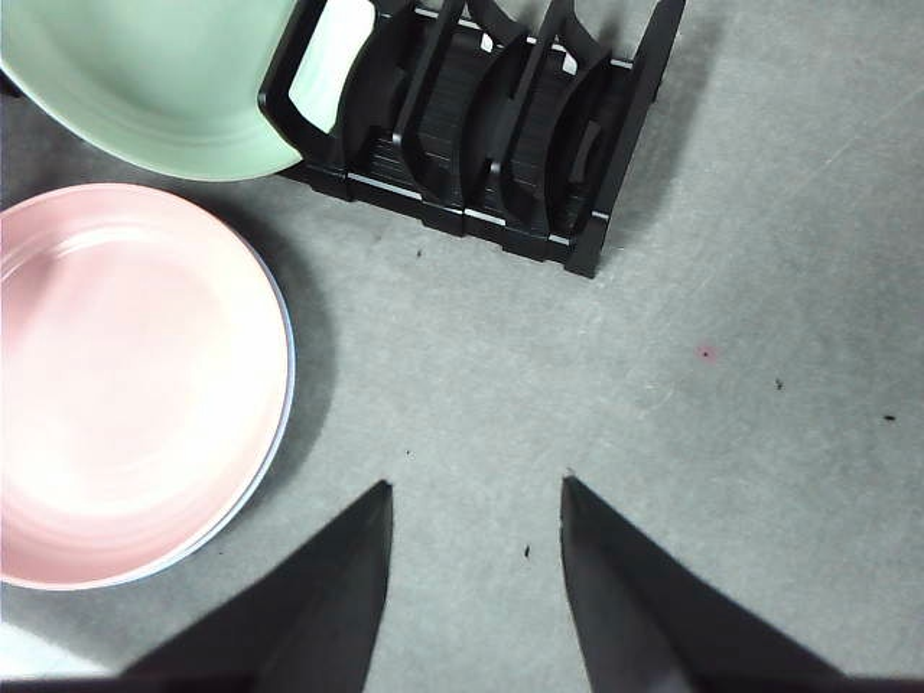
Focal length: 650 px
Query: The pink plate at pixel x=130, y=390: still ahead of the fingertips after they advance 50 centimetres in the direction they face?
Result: No
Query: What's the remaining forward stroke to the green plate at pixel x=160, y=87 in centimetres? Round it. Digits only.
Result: 24
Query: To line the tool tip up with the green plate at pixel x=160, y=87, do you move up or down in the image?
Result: up
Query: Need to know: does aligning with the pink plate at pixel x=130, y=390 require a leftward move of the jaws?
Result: Yes
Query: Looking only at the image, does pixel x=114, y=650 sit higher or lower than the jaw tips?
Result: Lower
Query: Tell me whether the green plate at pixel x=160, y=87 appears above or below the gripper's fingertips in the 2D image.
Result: Above
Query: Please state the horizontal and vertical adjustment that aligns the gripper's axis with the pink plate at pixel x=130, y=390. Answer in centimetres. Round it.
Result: 18 left and 8 down
